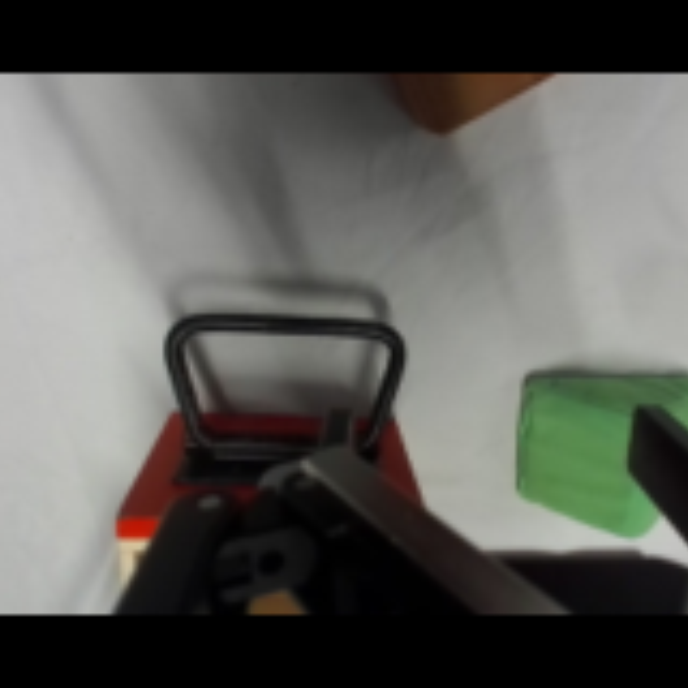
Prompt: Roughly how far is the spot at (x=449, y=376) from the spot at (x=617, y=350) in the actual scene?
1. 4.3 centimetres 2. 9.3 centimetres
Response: 2

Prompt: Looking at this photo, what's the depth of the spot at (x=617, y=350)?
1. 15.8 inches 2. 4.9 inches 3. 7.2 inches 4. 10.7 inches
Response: 4

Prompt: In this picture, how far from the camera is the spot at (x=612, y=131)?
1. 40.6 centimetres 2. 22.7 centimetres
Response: 2

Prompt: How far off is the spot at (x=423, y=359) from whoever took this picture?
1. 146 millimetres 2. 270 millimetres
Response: 2

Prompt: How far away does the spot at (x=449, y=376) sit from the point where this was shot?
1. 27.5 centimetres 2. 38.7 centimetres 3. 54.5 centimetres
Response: 1

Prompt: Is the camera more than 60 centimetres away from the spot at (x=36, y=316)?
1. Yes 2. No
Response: 2

